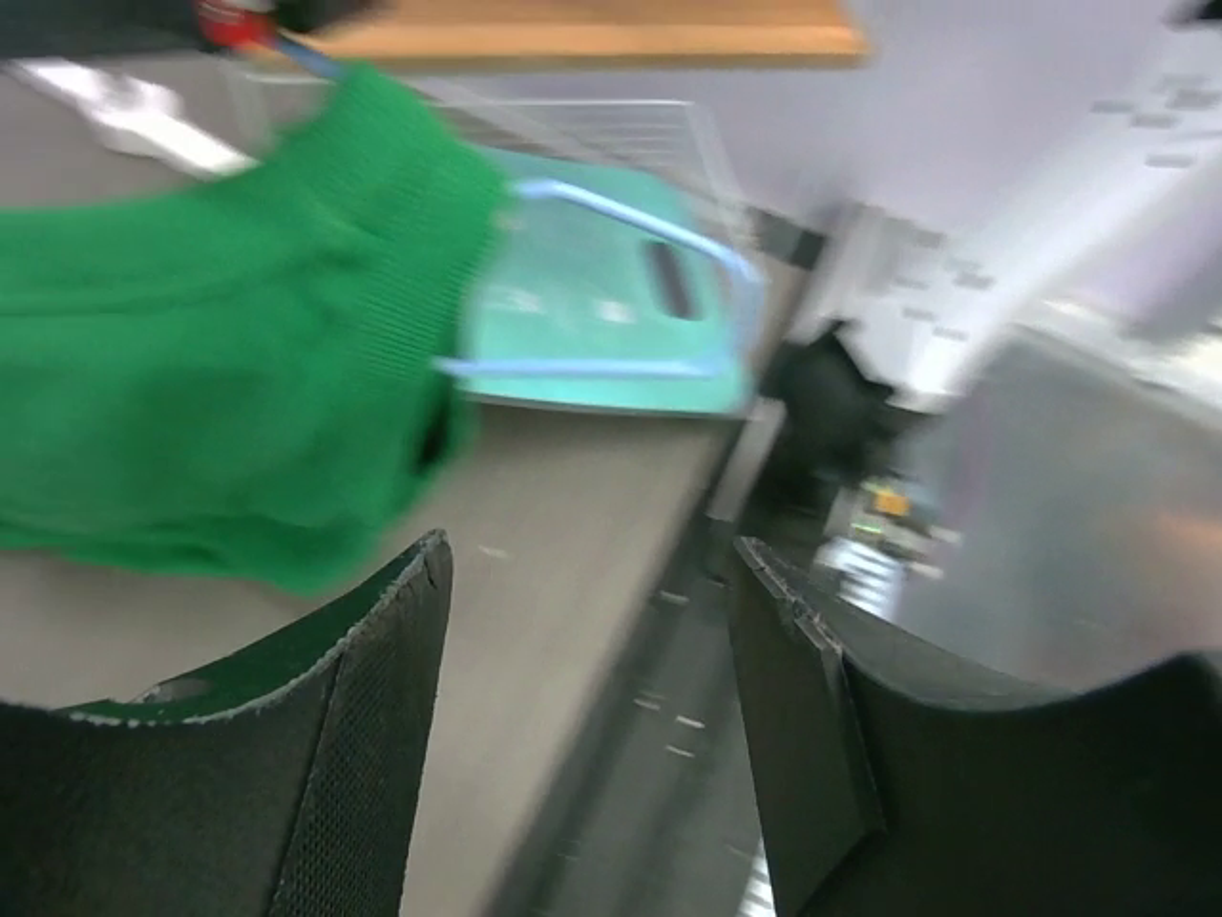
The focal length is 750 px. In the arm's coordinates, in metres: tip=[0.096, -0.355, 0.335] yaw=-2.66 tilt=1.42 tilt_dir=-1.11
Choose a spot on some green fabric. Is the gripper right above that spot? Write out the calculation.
Green fabric: pixel (222, 390)
Spot straight below the gripper: (547, 786)
Offset right in the picture: about -0.089 m
Offset up in the picture: about 0.048 m
Picture right, in the arm's axes = (cos(yaw), sin(yaw)) = (cos(-2.66), sin(-2.66)) = (-0.886, -0.463)
Picture up, in the arm's axes = (-sin(yaw), cos(yaw)) = (0.463, -0.886)
Move = offset right * picture right + offset up * picture up = -0.089 * (-0.886, -0.463) + 0.048 * (0.463, -0.886) = (0.101, -0.001) m
Goal = tip + move = (0.096, -0.355) + (0.101, -0.001) = (0.197, -0.356) m
Distance to move = sqrt(0.101^2 + (-0.001)^2) = 0.101 m
Lined up (within 0.02 m)? 0.101 >= 0.02, so no
